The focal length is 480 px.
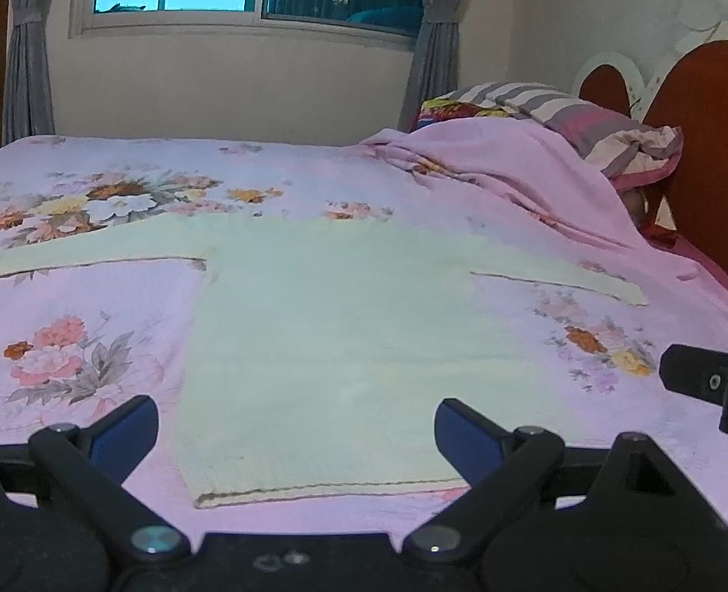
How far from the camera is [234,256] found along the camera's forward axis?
0.617 m

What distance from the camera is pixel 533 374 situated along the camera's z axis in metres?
0.481

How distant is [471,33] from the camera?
1988 mm

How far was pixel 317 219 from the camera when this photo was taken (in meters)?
0.793

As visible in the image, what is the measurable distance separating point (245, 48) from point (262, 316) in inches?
70.71

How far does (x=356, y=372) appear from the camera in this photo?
17.32 inches

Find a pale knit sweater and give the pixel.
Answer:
[342,318]

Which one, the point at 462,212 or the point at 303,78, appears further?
the point at 303,78

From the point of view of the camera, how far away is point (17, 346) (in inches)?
14.39

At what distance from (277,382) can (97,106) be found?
6.569 feet

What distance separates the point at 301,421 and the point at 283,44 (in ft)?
6.419

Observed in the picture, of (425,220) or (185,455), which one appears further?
(425,220)

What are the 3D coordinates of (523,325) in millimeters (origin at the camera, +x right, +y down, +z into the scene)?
(202, 37, 574)

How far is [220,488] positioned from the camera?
0.292m

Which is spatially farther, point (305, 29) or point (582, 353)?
point (305, 29)

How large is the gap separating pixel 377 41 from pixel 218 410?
2.039 meters

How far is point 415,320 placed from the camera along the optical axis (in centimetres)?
54.1

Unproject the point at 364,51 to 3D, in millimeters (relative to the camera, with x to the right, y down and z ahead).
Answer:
(33, -1110, 1958)
